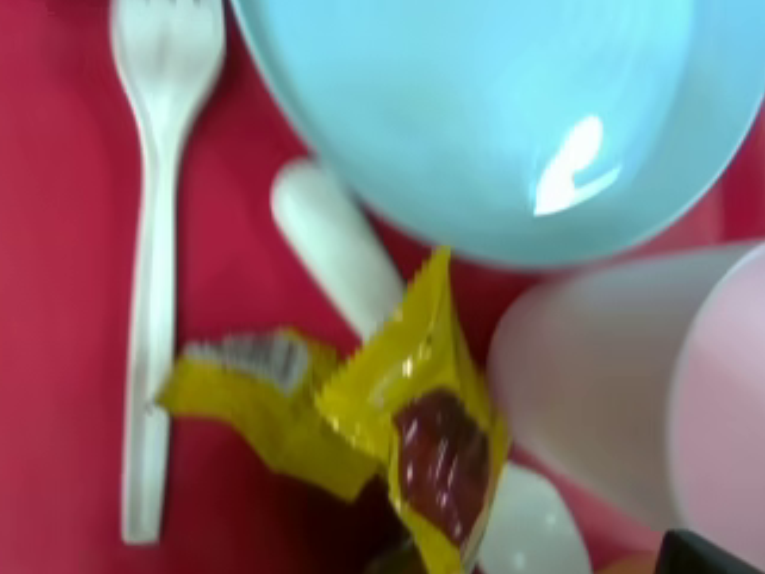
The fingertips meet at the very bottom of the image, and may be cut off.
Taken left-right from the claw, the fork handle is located 3.9cm left.
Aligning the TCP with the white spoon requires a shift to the right.
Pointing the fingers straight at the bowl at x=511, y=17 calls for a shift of 6.1cm right and 4.5cm up.
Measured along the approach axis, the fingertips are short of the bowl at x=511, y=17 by 17.5cm.
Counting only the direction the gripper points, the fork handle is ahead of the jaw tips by 10.1cm.
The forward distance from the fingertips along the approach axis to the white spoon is 10.4cm.
